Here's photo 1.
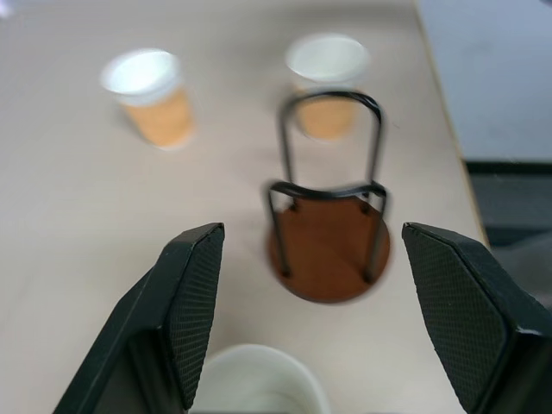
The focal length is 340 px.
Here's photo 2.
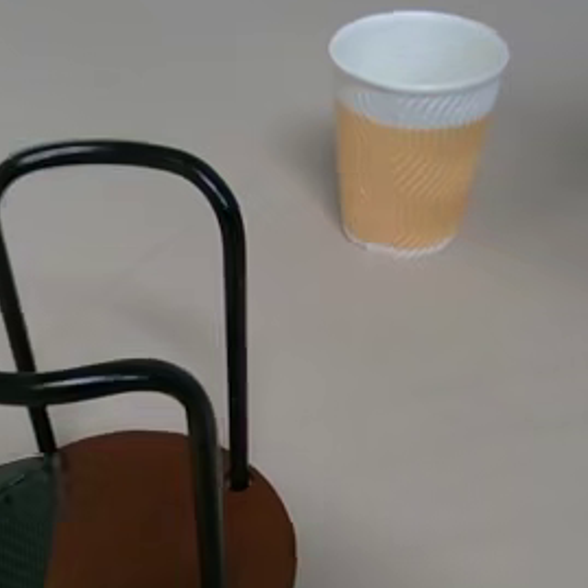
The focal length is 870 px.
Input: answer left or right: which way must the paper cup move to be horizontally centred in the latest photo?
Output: left
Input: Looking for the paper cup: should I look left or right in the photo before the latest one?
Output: left
